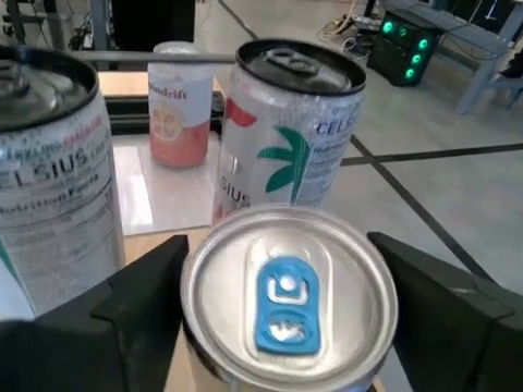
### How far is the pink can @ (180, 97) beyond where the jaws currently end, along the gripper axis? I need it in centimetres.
25.5

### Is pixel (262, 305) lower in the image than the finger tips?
yes

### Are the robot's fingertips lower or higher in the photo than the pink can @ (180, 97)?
lower

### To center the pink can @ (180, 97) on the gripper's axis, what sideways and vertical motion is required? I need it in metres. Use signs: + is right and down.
(-0.072, -0.024)

